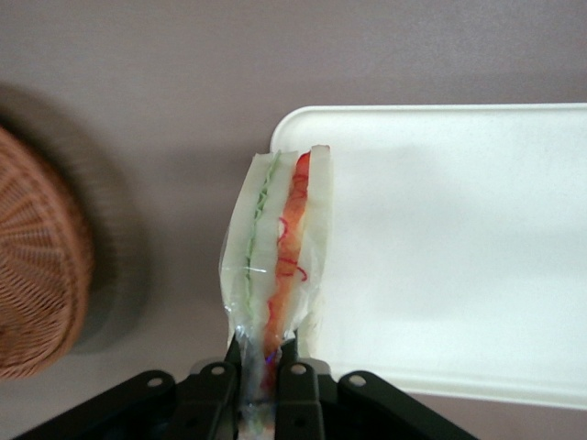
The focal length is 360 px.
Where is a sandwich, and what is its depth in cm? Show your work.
Position in the image: (274, 257)
Endpoints: (220, 284), (315, 296)
Size in pixels = √((315 − 220)² + (296 − 284)²) = 96 px
Real size ≈ 3.7 cm
Depth = focal length × real size / size in pixels = 360 × 3.7 / 96 = 13.9 cm
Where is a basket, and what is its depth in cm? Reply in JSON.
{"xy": [38, 266], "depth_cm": 36.2}
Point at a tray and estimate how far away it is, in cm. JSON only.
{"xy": [459, 257], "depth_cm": 30.1}
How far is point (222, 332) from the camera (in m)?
0.374
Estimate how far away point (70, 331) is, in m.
0.333
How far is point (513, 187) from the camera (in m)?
0.276
